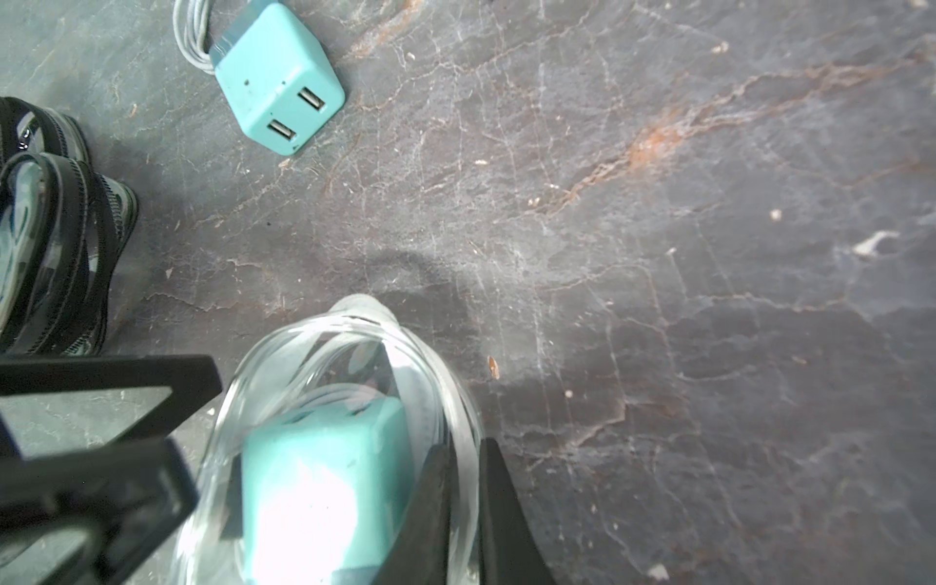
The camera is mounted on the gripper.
1. Am I, at my fingertips, closer than 28 centimeters to the teal adapter at pixel (x=274, y=71)?
[1] Yes [2] No
1
